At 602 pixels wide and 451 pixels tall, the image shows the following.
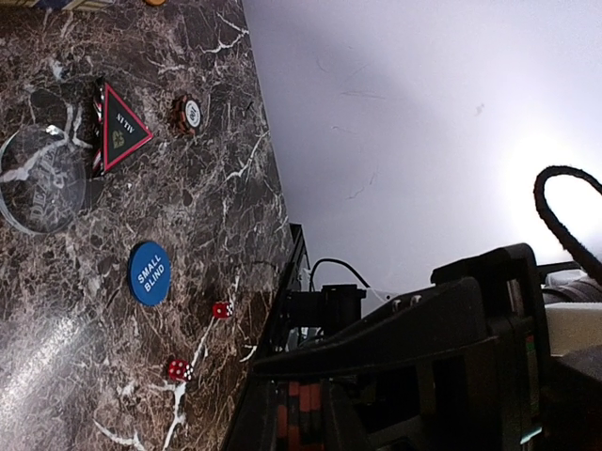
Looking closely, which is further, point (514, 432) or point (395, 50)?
point (395, 50)

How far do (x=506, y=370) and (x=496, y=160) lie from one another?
0.613 meters

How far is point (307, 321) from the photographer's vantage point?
514 millimetres

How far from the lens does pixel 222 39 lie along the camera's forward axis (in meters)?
0.368

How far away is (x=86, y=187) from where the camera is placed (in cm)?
17.4

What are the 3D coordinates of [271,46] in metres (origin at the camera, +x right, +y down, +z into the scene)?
(-0.039, -0.328, 0.526)

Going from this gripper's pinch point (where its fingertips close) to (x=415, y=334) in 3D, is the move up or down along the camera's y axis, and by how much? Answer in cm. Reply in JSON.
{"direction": "up", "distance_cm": 2.2}

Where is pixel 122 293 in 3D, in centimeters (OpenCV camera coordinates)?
(-11.9, 4.7, 20.1)

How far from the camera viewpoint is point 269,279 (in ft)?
1.627

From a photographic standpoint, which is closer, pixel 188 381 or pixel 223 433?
pixel 188 381

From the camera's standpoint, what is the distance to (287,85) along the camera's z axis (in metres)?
0.561

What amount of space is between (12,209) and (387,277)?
2.417 ft

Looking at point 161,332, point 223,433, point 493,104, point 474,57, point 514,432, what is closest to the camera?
point 514,432

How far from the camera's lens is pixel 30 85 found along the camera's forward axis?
12.7cm

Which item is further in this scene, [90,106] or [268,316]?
[268,316]

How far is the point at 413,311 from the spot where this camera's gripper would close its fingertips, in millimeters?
44

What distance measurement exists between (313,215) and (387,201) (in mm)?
159

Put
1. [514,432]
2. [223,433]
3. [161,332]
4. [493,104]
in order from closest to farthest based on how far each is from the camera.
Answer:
[514,432] → [161,332] → [223,433] → [493,104]

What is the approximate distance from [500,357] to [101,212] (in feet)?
0.734

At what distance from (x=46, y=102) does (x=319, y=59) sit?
0.488m

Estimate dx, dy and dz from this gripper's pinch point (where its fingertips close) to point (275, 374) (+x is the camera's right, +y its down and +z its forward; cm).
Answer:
(-0.8, -0.6, 0.4)

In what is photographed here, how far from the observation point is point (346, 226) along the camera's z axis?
0.695 m

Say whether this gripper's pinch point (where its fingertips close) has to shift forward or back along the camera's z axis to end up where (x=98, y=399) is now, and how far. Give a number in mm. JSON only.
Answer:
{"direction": "forward", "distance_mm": 69}

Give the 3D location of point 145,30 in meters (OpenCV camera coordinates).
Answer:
(-0.127, -0.168, 0.222)

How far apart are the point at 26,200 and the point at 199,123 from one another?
21.3cm

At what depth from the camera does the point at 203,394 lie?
28.4 centimetres

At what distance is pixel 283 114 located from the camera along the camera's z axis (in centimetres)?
59.1
